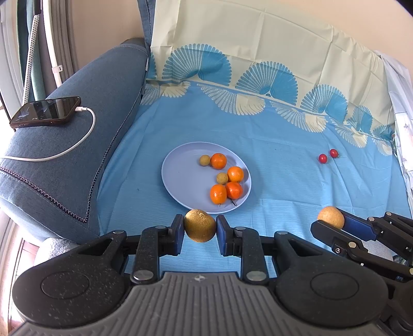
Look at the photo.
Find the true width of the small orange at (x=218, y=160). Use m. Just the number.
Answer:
0.038
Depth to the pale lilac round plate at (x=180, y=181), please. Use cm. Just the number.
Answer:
39.9
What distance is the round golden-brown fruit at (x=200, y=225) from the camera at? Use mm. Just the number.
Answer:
129
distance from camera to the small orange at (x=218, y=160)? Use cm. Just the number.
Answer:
42.7
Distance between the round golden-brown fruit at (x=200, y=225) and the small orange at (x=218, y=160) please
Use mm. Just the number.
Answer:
307
